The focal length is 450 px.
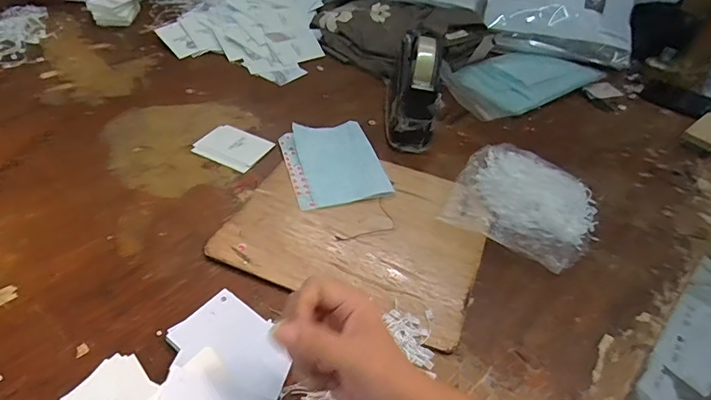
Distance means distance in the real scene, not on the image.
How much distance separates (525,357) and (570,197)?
0.23 metres

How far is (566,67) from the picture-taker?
0.85 meters

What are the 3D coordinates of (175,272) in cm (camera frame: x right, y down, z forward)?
(-19.2, 7.7, 48.5)

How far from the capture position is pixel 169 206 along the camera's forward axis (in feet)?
1.80

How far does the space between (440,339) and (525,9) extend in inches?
28.28

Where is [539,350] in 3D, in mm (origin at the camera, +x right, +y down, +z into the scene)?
(181, 148, 448)

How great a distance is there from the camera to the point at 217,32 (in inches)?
33.01

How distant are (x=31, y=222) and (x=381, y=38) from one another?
24.89 inches

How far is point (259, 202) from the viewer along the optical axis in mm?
564

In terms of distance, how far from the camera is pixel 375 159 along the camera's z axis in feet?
2.06

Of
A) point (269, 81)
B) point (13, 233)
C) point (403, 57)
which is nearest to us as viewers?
point (13, 233)

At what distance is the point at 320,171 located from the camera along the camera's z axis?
0.61 metres

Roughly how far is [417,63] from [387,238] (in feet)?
0.91

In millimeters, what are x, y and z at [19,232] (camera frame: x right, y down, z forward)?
(-377, 37, 510)

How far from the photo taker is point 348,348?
0.987 feet

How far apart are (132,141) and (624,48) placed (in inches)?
34.88

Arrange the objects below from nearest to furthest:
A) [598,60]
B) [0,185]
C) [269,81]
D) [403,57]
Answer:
[0,185] → [403,57] → [269,81] → [598,60]

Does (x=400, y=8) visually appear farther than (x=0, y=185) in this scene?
Yes

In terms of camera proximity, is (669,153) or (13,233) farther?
(669,153)

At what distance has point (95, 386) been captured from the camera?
1.230 feet

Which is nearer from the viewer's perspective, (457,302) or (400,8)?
(457,302)

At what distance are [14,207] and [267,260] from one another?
1.028 ft

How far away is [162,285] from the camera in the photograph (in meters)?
0.47
